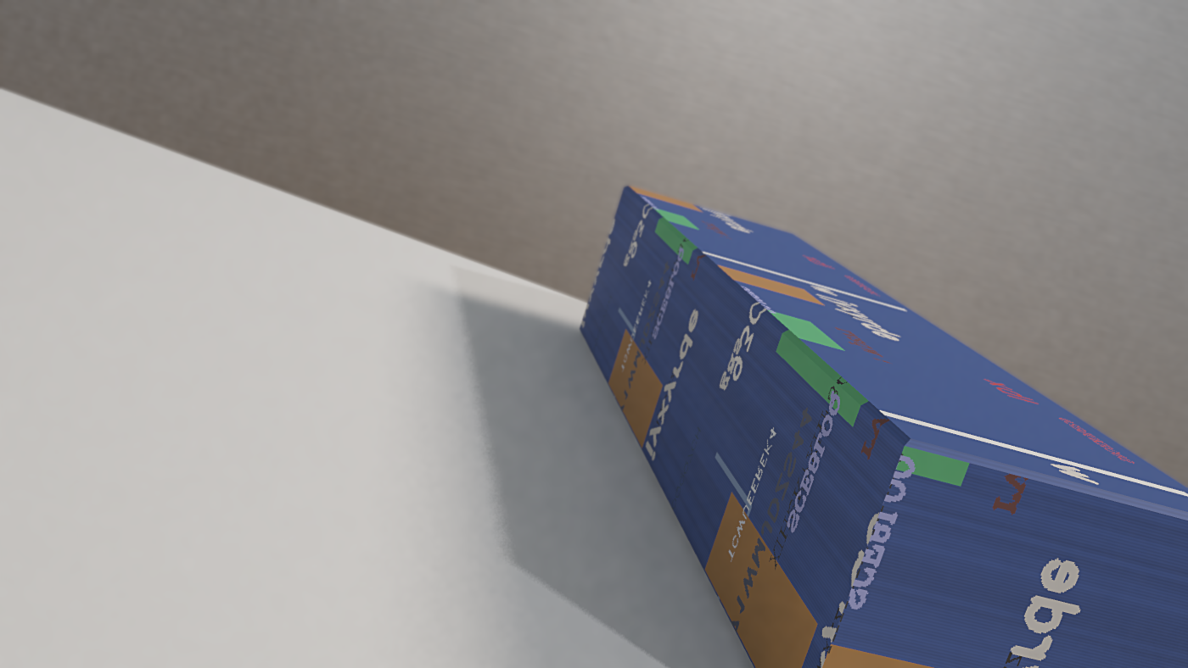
In this picture, how far from the camera is point (x=692, y=487)? No need to be exact.
Answer:
Point (x=692, y=487) sits 0.22 m from the camera.
So how far away from us is point (x=929, y=503) in this picture? No need to be exact.
Answer:
Relative to the camera, point (x=929, y=503) sits at a depth of 0.15 m.
What's the distance to point (x=793, y=247) from the camera position? No need to be exact.
Answer:
From where the picture was taken, point (x=793, y=247) is about 0.31 m away.
Depth to point (x=897, y=53), please. No need to be exact.
Answer:
Relative to the camera, point (x=897, y=53) sits at a depth of 2.90 m.
If I'm looking through this camera, how far away is point (x=1131, y=444)? No need to be exact.
Answer:
Point (x=1131, y=444) is at a depth of 3.14 m.
Is point (x=648, y=195) at a shallower depth than point (x=453, y=72)? Return a boolean.
Answer:
True
how far point (x=648, y=195) from point (x=897, y=53)
No need to be exact.
Answer:
The 3D distance between point (x=648, y=195) and point (x=897, y=53) comes to 2.71 m.
what's the real distance point (x=453, y=72) to point (x=1131, y=444)
No need to be exact.
Answer:
Taking depth into account, point (x=453, y=72) and point (x=1131, y=444) are 1.76 m apart.
